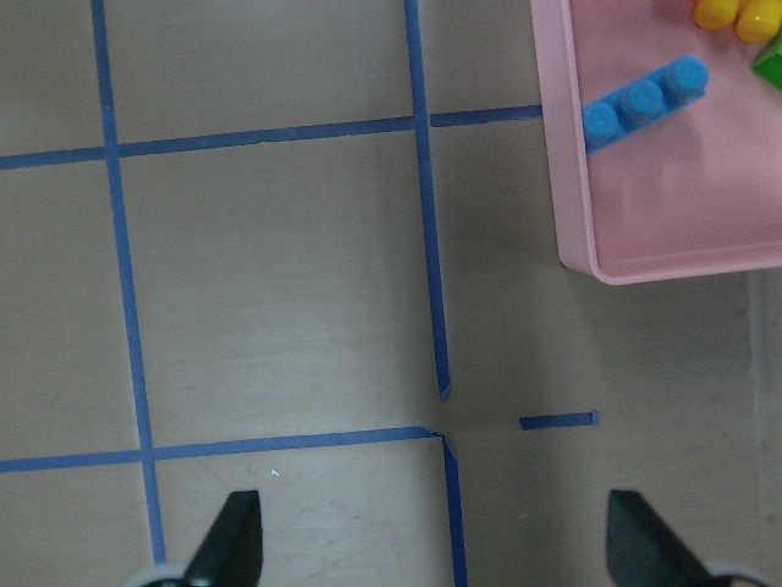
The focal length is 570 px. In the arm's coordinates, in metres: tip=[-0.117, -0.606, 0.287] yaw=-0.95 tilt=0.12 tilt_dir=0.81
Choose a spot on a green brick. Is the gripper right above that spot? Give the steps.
Green brick: at (761, 67)
Going straight down, the gripper lands at: (421, 370)
Offset right in the picture ≈ 0.252 m
Offset up in the picture ≈ 0.220 m
Picture right, in the arm's axes = (cos(yaw), sin(yaw)) = (cos(-0.95), sin(-0.95)) = (0.582, -0.813)
Picture up, in the arm's axes = (-sin(yaw), cos(yaw)) = (0.813, 0.582)
Move = offset right · picture right + offset up · picture up = 0.252 · (0.582, -0.813) + 0.220 · (0.813, 0.582) = (0.326, -0.077) m
Target = tip + move = (-0.117, -0.606) + (0.326, -0.077) = (0.209, -0.683) m
Length of the move = √(0.326² + (-0.077)²) = 0.335 m
Lined up (within 0.02 m)? 0.335 ≥ 0.02, so no
